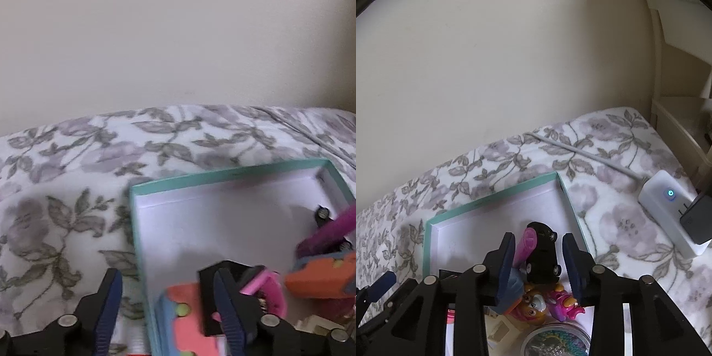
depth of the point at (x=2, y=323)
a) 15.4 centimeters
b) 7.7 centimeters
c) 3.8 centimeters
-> a
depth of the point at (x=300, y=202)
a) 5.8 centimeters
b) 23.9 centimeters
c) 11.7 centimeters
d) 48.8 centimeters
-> b
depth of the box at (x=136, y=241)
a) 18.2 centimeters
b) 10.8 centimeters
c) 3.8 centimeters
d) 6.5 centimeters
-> a
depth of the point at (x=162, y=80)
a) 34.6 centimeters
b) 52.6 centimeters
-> a
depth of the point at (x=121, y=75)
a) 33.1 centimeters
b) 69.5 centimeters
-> a
